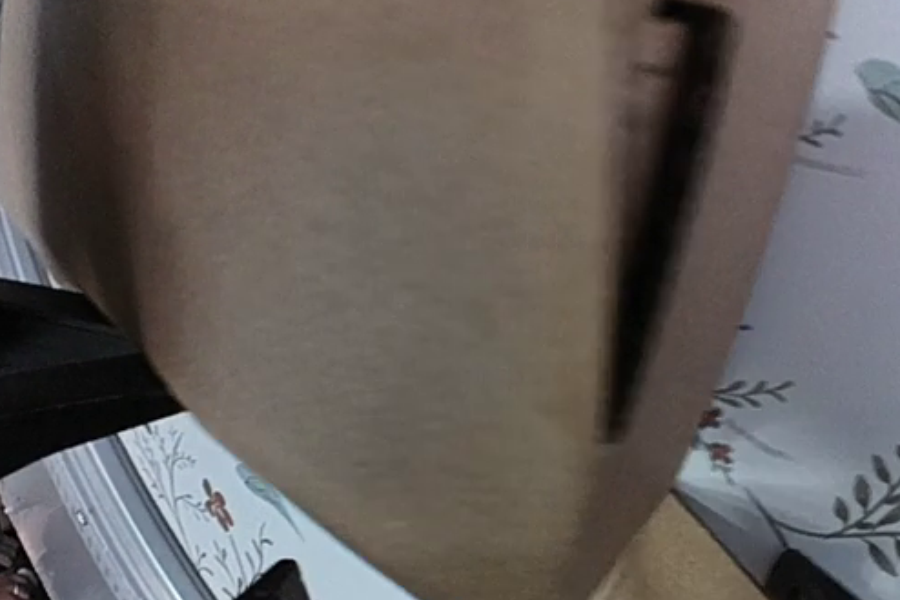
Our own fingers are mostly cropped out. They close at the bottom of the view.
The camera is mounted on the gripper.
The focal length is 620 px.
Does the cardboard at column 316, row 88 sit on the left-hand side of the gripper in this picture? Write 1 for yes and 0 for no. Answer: 1
